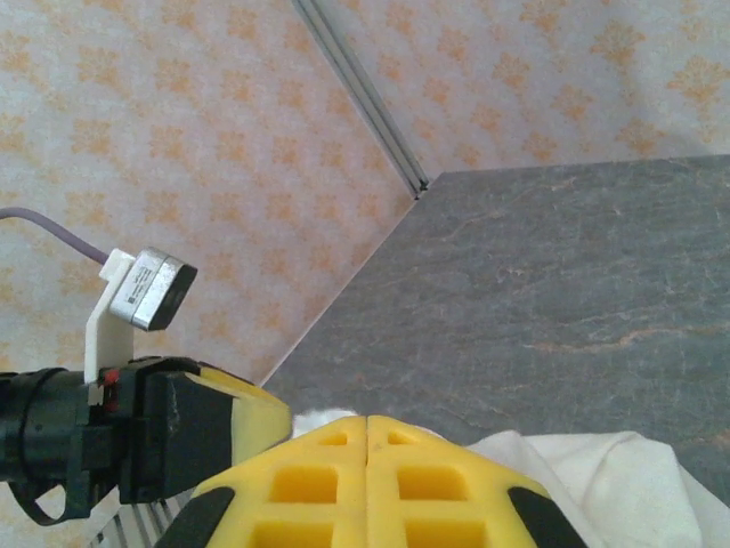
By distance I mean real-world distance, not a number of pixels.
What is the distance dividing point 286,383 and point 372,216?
37.3 centimetres

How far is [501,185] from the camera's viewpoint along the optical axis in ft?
2.358

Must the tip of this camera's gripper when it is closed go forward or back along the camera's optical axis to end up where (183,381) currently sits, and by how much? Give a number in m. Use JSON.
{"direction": "forward", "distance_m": 0.126}

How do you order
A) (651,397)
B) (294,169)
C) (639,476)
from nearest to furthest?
(639,476), (651,397), (294,169)

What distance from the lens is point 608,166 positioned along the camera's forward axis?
1.996 ft

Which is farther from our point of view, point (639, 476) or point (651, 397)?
point (651, 397)

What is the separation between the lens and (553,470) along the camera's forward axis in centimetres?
32.3

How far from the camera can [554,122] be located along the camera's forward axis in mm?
626

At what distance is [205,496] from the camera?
2.43 inches

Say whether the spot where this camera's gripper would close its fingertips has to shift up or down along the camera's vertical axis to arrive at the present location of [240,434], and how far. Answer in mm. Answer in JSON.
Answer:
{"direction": "down", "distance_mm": 47}

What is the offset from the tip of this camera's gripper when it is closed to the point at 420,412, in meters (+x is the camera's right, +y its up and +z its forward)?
(0.055, -0.121, 0.395)

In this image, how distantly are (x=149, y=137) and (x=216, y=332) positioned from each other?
310mm

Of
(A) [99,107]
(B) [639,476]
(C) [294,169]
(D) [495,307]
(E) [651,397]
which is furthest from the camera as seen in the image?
(C) [294,169]

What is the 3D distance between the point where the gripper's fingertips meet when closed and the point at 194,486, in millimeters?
164

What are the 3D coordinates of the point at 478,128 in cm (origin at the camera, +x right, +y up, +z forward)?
(17.8, 23.2, 72.7)

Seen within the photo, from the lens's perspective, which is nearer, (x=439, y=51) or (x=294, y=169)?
(x=439, y=51)

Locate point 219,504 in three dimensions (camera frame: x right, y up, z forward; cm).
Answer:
(-2.0, -3.1, 6.0)

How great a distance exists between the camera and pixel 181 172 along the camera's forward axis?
25.92 inches

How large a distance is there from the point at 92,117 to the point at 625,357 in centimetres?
68.6

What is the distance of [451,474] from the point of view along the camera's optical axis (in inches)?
2.77

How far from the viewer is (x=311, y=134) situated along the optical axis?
77.8 centimetres

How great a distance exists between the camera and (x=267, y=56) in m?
0.712

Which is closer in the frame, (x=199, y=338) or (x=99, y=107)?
(x=99, y=107)

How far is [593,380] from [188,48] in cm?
67.2

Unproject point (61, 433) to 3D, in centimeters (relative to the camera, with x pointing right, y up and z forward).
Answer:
(-15.2, -8.0, 21.8)

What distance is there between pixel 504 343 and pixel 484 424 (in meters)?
0.098

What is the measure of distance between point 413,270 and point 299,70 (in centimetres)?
38.9
